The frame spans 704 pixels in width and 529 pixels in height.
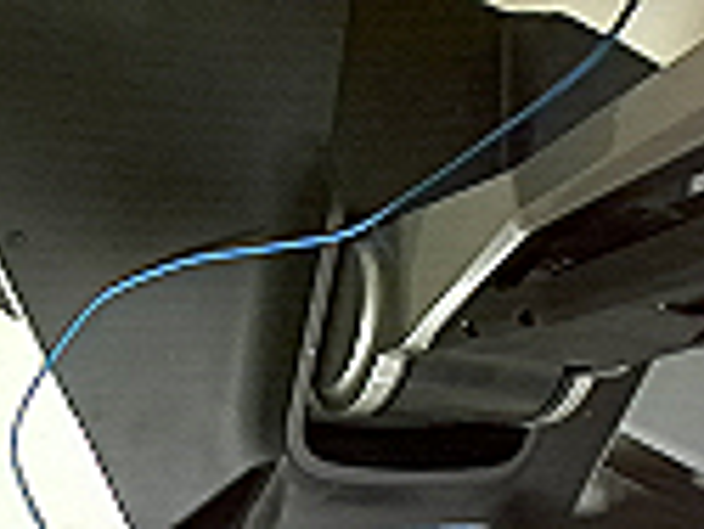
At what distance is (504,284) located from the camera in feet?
0.786

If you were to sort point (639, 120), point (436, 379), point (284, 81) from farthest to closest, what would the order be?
1. point (284, 81)
2. point (436, 379)
3. point (639, 120)

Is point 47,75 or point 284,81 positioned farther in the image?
point 284,81

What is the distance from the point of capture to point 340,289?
31.9cm

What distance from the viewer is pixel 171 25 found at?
33.7 centimetres

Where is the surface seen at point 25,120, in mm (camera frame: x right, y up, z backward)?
(-192, 85, -302)

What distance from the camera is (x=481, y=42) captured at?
0.493 meters

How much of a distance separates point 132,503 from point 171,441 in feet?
0.141

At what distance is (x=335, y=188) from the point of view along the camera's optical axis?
339 mm

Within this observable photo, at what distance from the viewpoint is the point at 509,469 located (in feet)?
1.294

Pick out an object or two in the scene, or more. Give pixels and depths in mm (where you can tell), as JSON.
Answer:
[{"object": "curved steel bar", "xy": [363, 334], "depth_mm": 296}, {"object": "thin blue cable", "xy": [166, 272]}]

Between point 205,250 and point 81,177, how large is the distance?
0.085 m

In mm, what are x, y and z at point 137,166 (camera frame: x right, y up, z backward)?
(-135, 62, -323)

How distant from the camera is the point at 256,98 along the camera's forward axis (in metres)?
0.352

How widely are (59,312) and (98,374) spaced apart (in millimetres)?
43

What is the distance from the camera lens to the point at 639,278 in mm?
170

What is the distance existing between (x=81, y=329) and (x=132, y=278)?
41 mm

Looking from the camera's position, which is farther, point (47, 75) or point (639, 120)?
point (47, 75)
